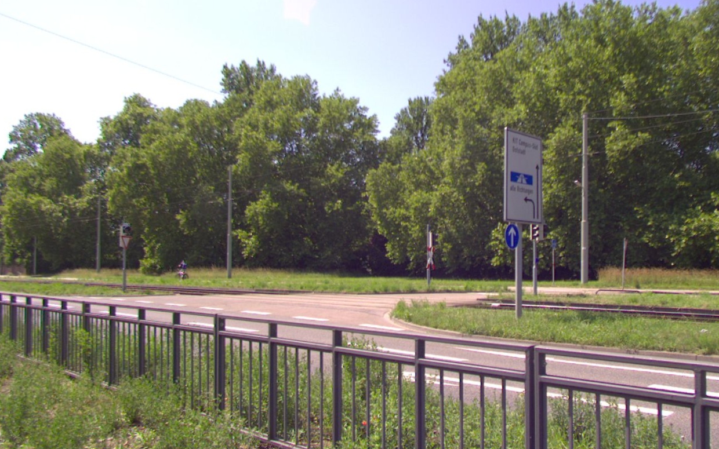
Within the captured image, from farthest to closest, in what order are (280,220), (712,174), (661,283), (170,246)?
(170,246), (280,220), (712,174), (661,283)

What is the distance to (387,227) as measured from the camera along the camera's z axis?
54.1 m

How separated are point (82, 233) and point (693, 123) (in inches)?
2978

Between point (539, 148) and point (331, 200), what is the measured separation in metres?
50.9

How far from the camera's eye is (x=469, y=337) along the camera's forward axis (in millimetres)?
12720

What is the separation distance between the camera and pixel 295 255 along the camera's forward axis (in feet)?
210

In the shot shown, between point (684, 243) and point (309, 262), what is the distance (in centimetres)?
3987

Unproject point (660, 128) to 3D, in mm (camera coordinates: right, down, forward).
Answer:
(22488, -7055, 41634)

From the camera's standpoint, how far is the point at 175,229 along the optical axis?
2716 inches

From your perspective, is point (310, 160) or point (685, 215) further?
point (310, 160)

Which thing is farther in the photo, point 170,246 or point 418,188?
point 170,246

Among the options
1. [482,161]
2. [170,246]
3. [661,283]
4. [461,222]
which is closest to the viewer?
[661,283]

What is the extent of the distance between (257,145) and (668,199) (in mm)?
42805

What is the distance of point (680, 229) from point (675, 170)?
13875 millimetres

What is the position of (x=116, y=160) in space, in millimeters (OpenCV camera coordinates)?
(-28431, -7285, 72152)

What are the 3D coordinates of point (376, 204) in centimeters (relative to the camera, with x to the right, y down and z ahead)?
(167, -181, 5358)

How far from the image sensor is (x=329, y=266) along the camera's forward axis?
72449 mm

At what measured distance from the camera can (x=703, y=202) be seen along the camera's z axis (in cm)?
3932

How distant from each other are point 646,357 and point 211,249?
62.2 metres

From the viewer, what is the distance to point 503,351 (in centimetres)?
1073

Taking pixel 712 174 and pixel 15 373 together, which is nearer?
pixel 15 373

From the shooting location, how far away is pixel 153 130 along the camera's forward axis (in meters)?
76.3

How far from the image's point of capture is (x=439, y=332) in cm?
1347
